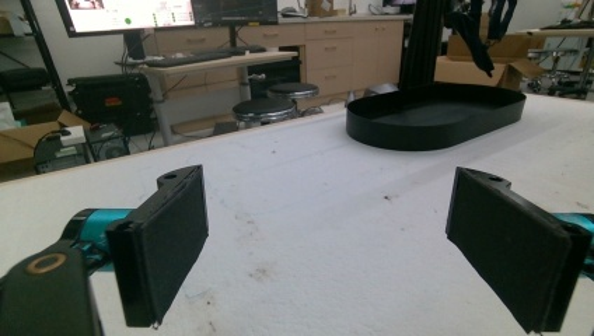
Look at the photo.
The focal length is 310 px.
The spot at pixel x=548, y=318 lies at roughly 6.5 centimeters from the camera.
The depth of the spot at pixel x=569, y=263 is 6.0 centimeters.
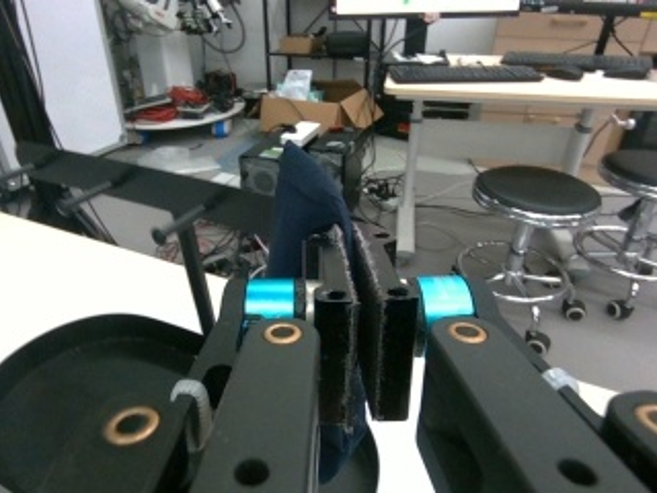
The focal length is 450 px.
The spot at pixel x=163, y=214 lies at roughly 199.2 centimeters from the camera.
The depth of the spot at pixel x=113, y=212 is 199.9 centimeters.
